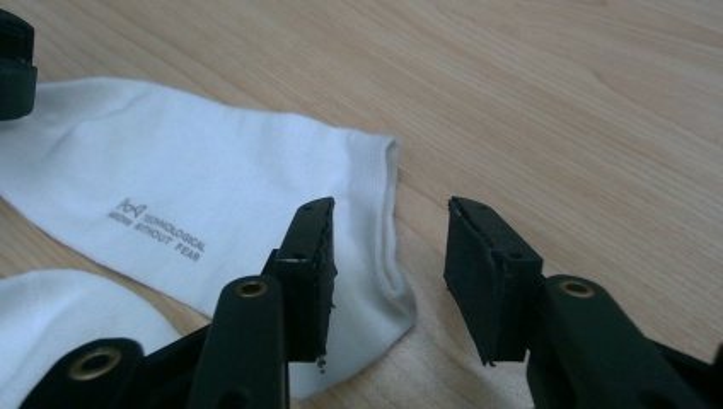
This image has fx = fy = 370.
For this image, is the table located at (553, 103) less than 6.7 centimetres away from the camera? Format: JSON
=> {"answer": false}
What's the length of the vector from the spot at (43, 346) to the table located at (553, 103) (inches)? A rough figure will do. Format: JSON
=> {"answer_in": 8}
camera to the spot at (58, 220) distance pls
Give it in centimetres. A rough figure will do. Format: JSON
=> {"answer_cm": 14}
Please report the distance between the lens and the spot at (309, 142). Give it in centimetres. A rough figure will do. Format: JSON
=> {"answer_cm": 14}
